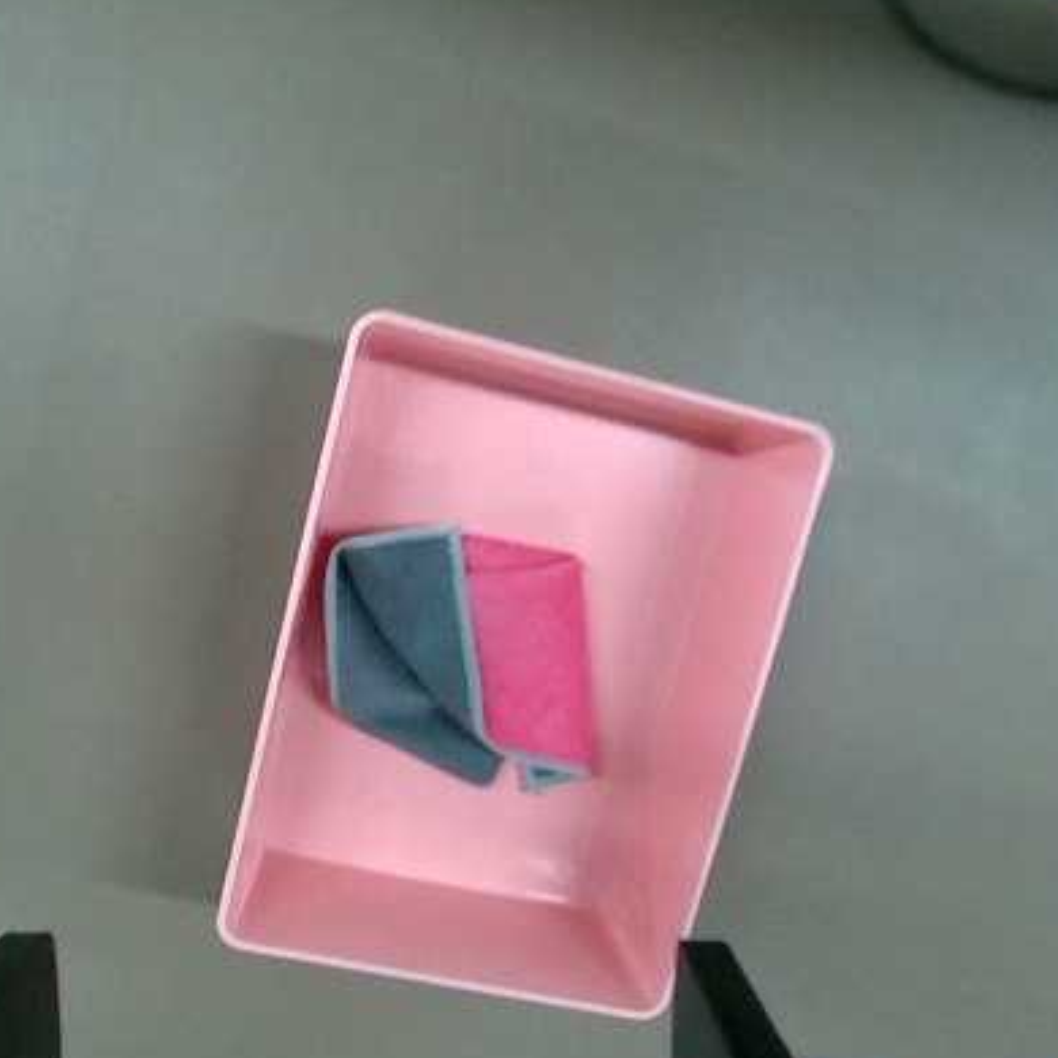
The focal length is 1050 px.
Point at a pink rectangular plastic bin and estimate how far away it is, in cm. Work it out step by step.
Location: (750, 633)
Endpoints: (286, 623), (747, 738)
Span in pixels = sqrt((747 - 286)^2 + (738 - 623)^2) = 475 px
Physical span: about 25.7 cm
Depth = focal length * physical span / span in pixels = 1050 * 25.7 / 475 = 56.8 cm
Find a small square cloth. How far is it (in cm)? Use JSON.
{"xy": [467, 655], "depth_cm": 58.7}
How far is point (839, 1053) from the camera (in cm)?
67.9
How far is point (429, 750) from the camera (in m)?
0.617
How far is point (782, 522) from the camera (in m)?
0.549
